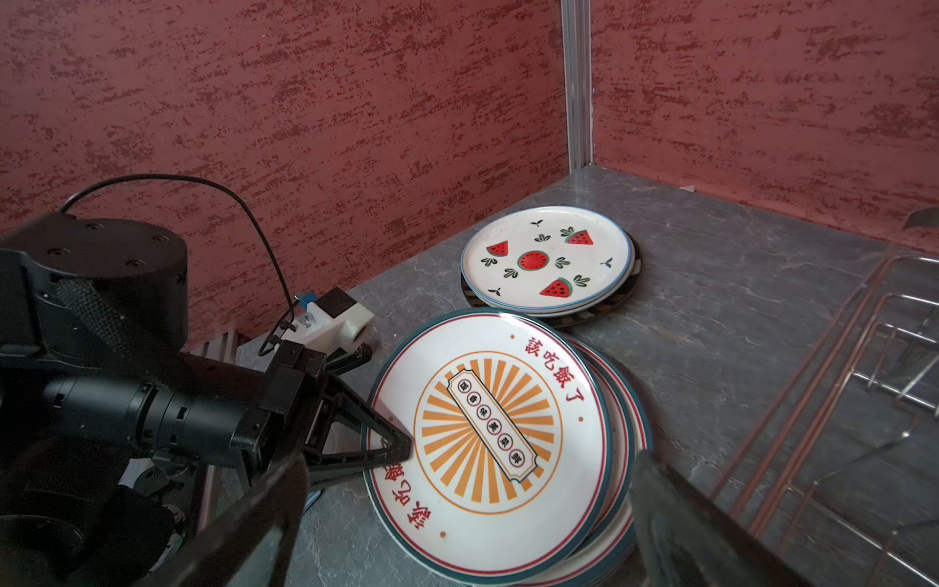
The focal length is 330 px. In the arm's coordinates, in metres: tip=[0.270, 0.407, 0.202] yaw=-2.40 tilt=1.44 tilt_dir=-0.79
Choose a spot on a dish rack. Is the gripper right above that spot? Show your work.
Dish rack: pixel (829, 482)
Where the gripper would land: below the image
Offset right in the image: about 0.204 m
Offset up in the image: about 0.060 m
Image right, in the arm's axes = (cos(yaw), sin(yaw)) = (cos(-2.40), sin(-2.40)) = (-0.737, -0.675)
Image up, in the arm's axes = (-sin(yaw), cos(yaw)) = (0.675, -0.737)
Move = offset right * image right + offset up * image up = 0.204 * (-0.737, -0.675) + 0.060 * (0.675, -0.737) = (-0.110, -0.182) m
New position = tip + move = (0.270, 0.407) + (-0.110, -0.182) = (0.160, 0.225) m
Distance to move = sqrt((-0.110)^2 + (-0.182)^2) = 0.213 m
Lined up (within 0.02 m)? 0.213 >= 0.02, so no
